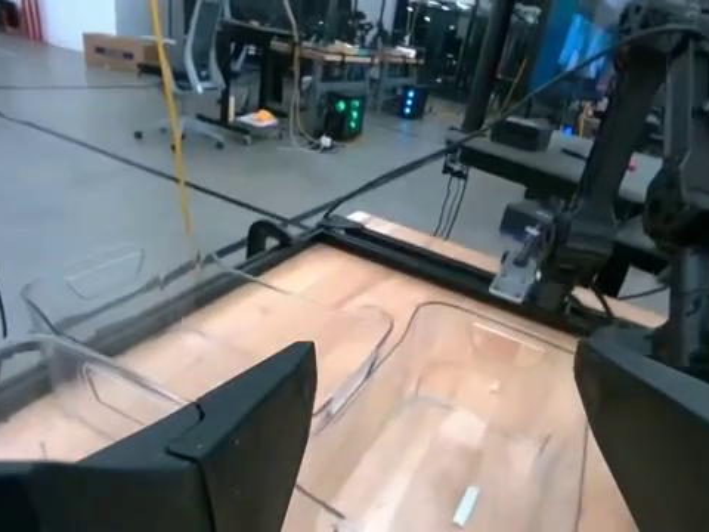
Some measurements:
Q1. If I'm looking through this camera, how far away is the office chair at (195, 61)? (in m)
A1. Approximately 3.722 metres

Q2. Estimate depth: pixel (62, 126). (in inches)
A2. Approximately 149.4 inches

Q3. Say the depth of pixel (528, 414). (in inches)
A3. Approximately 18.9 inches

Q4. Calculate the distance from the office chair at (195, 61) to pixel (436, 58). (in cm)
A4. Approximately 248.4 centimetres

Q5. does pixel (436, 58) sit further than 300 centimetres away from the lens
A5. Yes

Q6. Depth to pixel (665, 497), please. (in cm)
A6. Approximately 7.2 centimetres

